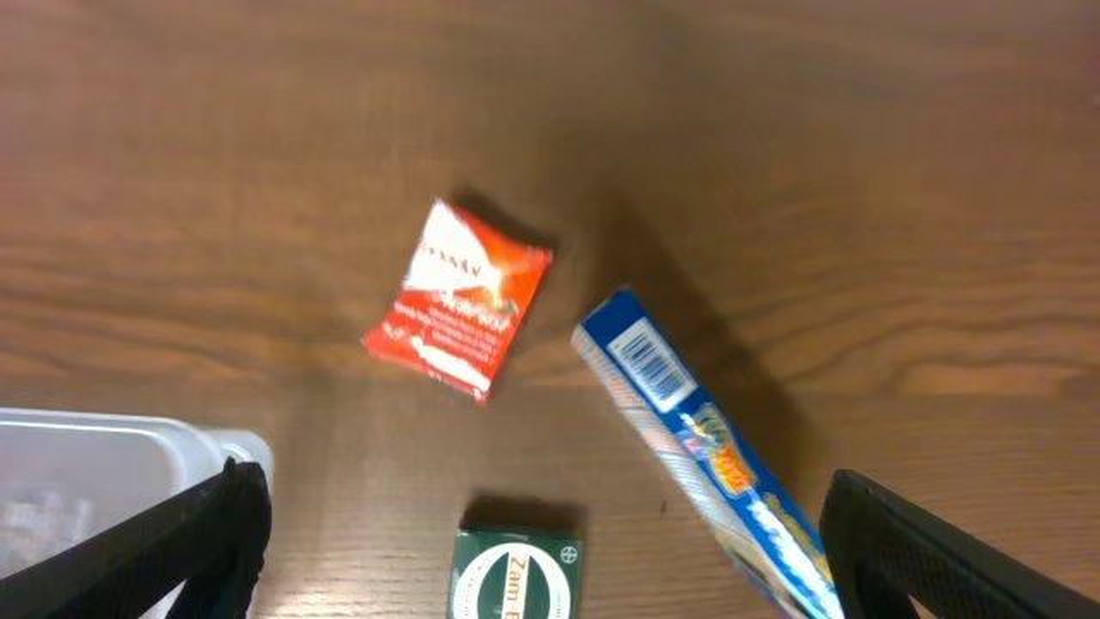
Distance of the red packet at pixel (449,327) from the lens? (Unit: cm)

28.1cm

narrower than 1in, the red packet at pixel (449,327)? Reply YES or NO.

NO

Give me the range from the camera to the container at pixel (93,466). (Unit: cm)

29.1cm

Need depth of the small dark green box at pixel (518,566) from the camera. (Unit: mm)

272mm

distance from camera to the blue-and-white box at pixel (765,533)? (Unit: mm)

208mm

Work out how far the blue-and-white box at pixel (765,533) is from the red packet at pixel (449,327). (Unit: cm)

16.7cm

